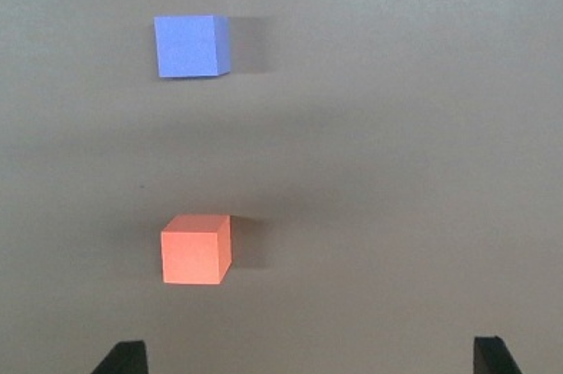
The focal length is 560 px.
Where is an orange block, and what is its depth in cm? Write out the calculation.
Pixel: (193, 240)
Edges: (162, 249), (230, 249)
Size in pixels = 230 - 162 = 68 px
Physical size: about 7.4 cm
Depth = focal length * physical size / size in pixels = 560 * 7.4 / 68 = 60.9 cm
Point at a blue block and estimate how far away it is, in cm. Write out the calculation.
Pixel: (193, 43)
Edges: (192, 16), (192, 76)
Size in pixels = 76 - 16 = 60 px
Physical size: about 5.9 cm
Depth = focal length * physical size / size in pixels = 560 * 5.9 / 60 = 55.1 cm
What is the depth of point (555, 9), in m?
0.589
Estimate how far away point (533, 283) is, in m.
0.661
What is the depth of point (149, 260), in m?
0.669
